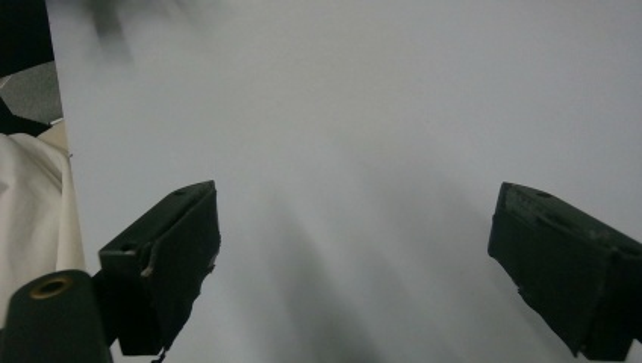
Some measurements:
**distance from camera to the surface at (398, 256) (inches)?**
That's 5.8in.

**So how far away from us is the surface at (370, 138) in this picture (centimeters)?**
About 18.5cm from the camera.

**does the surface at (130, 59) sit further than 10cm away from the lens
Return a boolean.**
True

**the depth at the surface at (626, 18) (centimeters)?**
Close to 21.1cm.

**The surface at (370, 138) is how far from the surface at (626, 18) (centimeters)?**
It comes to 18.9cm.

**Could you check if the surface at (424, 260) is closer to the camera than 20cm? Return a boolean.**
True

